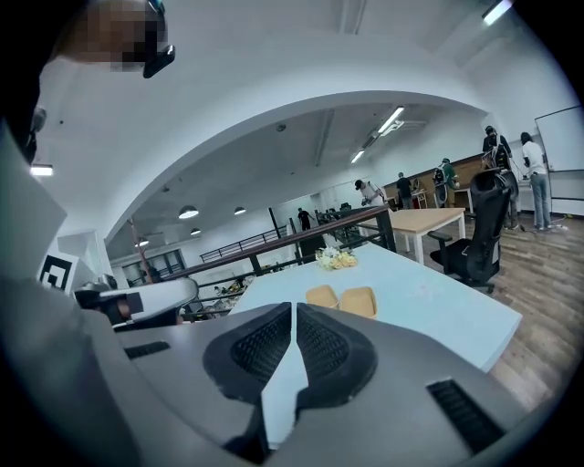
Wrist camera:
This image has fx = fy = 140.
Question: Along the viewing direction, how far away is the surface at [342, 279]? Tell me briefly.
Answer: Roughly 672 millimetres.

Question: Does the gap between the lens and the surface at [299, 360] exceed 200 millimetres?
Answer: yes

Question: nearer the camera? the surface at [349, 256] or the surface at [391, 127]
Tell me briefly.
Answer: The surface at [349, 256], by the look of it.

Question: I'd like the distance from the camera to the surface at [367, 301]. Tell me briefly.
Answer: About 447 millimetres.

